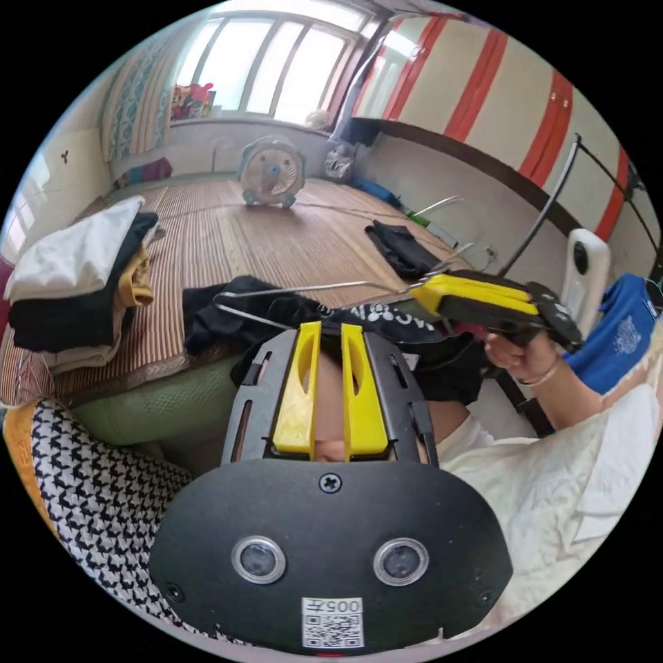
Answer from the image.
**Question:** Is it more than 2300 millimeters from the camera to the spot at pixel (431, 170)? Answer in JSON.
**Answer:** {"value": false}

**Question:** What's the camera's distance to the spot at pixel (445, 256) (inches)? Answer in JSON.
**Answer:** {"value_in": 43.4}

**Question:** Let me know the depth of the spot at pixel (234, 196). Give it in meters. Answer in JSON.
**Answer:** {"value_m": 0.844}

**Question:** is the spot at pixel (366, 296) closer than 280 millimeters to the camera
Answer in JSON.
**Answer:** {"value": false}

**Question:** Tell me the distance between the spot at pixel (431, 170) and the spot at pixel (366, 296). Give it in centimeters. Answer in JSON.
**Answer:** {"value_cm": 180.7}

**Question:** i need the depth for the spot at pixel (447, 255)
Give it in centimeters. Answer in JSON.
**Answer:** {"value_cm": 113.9}

